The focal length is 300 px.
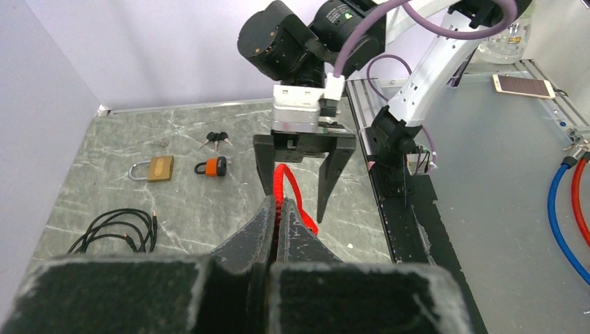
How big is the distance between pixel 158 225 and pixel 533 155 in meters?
0.87

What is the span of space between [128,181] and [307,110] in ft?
1.94

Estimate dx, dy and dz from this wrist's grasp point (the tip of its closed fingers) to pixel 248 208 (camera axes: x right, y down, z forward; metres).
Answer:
(-0.093, 0.067, 0.494)

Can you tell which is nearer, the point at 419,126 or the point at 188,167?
the point at 419,126

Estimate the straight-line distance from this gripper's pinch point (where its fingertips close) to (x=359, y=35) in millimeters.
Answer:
238

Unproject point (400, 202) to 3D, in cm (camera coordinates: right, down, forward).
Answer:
(22.6, 7.2, 63.8)

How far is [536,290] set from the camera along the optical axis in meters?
0.53

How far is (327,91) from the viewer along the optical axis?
0.27 m

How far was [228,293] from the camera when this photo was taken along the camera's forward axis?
0.143 feet

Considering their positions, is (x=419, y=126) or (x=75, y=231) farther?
(x=75, y=231)

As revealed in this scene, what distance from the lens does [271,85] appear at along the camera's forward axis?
0.85 metres

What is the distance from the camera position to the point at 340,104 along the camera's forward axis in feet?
2.71

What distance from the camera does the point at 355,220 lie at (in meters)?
0.62

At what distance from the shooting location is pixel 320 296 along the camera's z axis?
0.104 feet

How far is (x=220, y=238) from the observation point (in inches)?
23.81

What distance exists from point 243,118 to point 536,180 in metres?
0.71

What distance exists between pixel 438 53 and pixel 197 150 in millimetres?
557

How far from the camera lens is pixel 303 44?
1.040ft

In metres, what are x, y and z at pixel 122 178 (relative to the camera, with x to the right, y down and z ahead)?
(-0.400, 0.022, 0.696)

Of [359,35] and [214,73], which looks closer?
[359,35]

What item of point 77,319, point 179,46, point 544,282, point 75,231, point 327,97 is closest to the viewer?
point 77,319

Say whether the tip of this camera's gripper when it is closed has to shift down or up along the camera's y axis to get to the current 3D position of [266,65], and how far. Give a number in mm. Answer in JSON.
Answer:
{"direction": "up", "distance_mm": 128}

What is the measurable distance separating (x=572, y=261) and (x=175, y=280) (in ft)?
2.46

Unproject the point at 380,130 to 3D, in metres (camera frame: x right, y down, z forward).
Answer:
(0.174, -0.077, 0.604)

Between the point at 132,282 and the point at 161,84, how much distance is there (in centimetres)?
89.8

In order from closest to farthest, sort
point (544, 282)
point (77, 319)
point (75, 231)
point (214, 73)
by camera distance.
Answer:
point (77, 319) < point (544, 282) < point (75, 231) < point (214, 73)

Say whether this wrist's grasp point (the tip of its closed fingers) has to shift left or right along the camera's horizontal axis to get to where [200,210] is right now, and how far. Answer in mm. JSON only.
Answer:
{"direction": "left", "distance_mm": 194}
